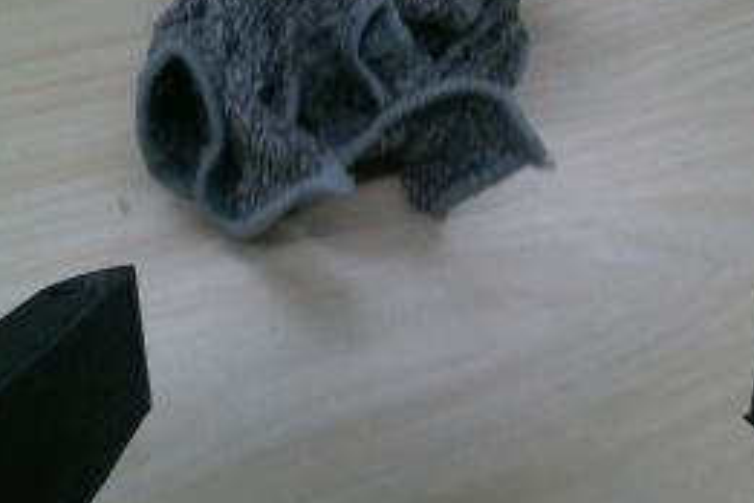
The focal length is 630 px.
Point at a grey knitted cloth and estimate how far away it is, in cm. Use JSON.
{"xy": [339, 47], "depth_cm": 16.3}
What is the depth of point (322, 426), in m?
0.152
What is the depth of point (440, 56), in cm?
18.0
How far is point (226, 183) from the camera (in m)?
0.165
